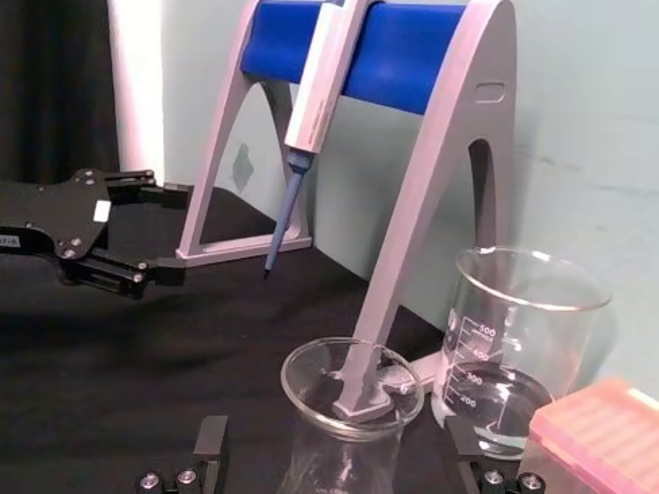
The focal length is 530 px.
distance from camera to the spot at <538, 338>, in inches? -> Looks like 12.3in.
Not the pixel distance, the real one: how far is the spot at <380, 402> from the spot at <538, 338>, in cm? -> Around 16.4cm.
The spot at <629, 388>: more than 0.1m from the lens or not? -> yep
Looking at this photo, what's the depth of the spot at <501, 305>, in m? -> It's about 0.312m away.
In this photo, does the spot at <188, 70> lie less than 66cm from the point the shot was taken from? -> nope
